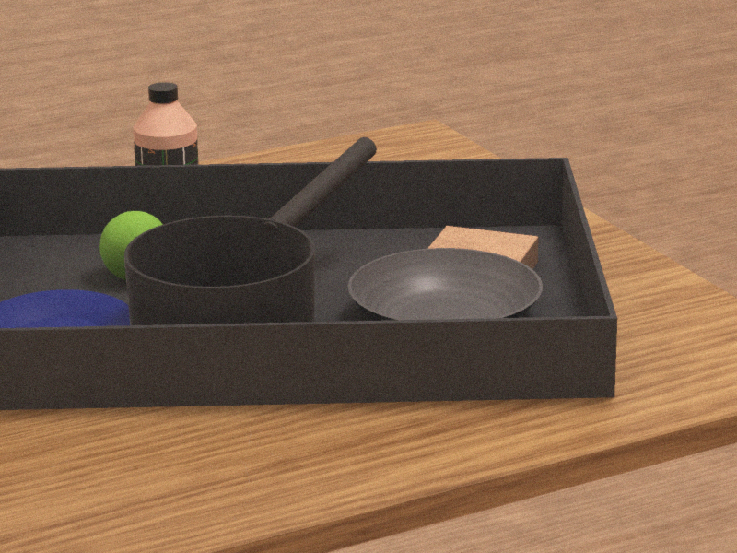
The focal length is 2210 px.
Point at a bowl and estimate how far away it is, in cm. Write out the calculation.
Position in the image: (444, 286)
Edge pixels: (348, 285), (541, 281)
Span in pixels = sqrt((541 - 348)^2 + (285 - 281)^2) = 193 px
Physical span ≈ 17.8 cm
Depth = focal length * physical span / span in pixels = 2210 * 17.8 / 193 = 203.8 cm
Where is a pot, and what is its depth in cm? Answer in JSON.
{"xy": [234, 261], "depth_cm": 206.2}
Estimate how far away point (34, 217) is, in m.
2.26
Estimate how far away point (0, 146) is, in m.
4.99
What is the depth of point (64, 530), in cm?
170.9
